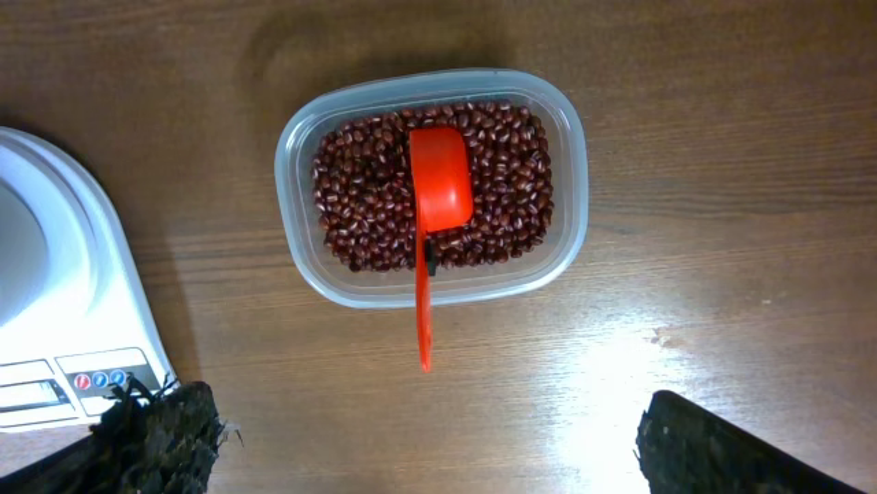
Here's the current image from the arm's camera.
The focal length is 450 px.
**If the white digital scale at (x=80, y=343) were pushed sideways toward the image's nearest edge, would it go left or right?**
Left

**Should someone behind the camera, looking the same way, grab the white digital scale at (x=80, y=343) with their left or right hand to avoid reaching across their body?**
Left

